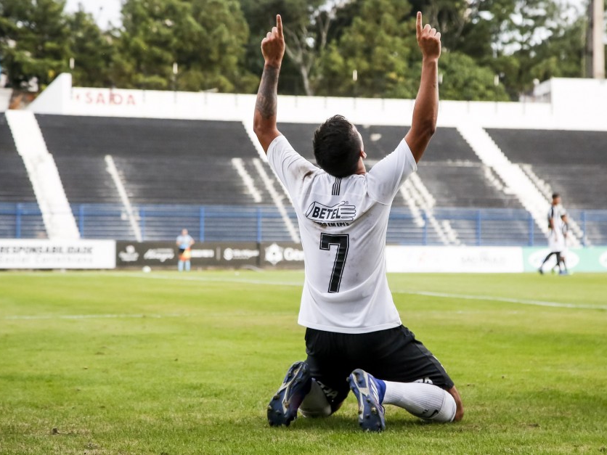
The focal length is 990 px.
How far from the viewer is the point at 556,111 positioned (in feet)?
187

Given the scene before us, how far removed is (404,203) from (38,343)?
3416 cm

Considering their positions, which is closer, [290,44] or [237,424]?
[237,424]

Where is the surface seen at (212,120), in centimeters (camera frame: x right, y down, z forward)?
(-485, -568, 5256)

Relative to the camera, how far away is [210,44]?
7022cm

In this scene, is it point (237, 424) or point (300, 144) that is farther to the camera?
point (300, 144)

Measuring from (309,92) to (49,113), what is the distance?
2597 cm

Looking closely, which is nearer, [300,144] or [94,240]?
[94,240]

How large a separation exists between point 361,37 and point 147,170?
3259cm

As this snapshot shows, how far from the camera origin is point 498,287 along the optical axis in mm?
22164

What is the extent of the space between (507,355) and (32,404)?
15.1ft

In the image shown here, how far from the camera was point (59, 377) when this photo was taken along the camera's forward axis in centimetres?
761

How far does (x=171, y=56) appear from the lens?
229 feet

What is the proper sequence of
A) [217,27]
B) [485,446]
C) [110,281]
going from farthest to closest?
[217,27]
[110,281]
[485,446]

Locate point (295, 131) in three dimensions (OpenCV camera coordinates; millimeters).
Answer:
(-431, -4944, 50878)

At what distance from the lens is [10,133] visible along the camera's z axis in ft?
154

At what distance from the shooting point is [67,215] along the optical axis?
123ft

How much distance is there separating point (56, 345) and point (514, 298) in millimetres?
9925

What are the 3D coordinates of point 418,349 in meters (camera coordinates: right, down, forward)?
(0.64, 0.68, 5.47)

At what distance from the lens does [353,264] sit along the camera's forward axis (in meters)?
5.18

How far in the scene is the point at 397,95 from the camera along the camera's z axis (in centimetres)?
6578

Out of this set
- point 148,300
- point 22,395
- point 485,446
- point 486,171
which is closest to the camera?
point 485,446

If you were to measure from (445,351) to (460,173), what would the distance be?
37923mm
